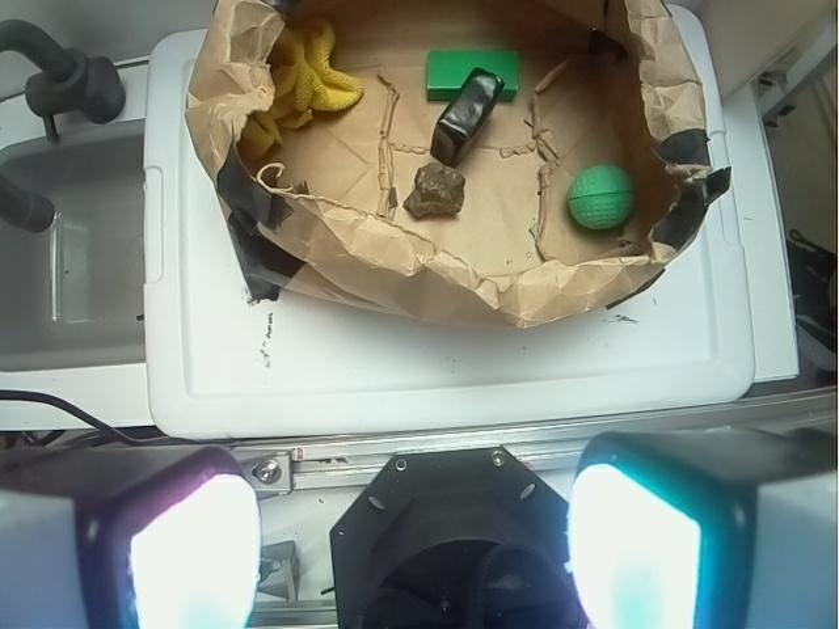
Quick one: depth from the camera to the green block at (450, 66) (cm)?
28.8 centimetres
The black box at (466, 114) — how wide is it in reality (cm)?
2.3 centimetres
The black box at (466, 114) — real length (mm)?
61 millimetres
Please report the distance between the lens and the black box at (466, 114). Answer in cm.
26.3 centimetres
